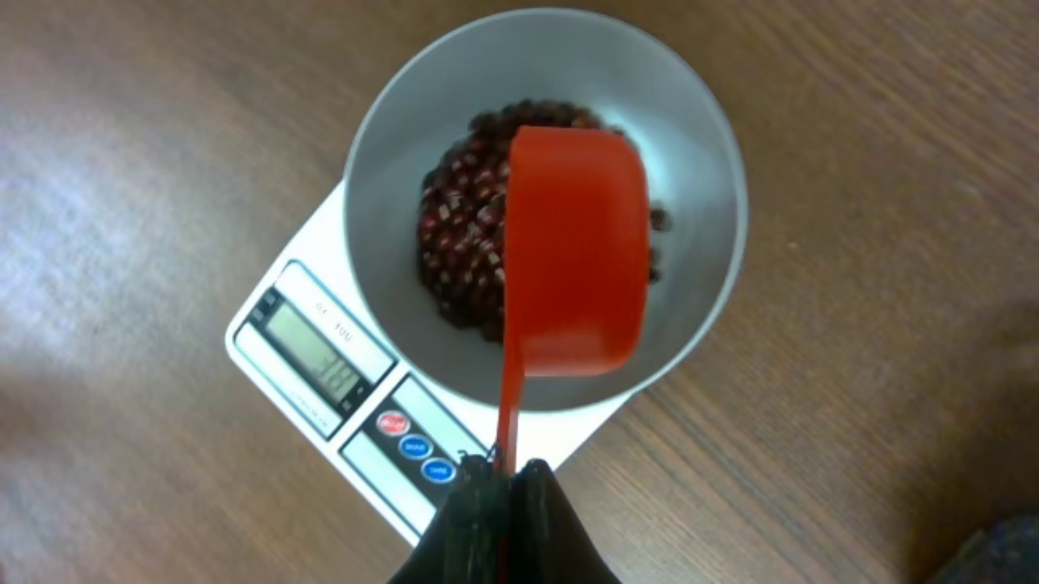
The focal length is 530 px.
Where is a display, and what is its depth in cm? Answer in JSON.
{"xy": [309, 347], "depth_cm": 24.0}
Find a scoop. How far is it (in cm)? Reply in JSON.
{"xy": [578, 203], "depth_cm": 9.7}
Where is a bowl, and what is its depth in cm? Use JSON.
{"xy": [543, 54], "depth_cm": 17.0}
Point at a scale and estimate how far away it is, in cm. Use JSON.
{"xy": [392, 427], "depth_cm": 23.5}
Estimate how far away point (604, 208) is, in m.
0.10
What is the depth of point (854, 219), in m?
0.22
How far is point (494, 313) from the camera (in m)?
0.19
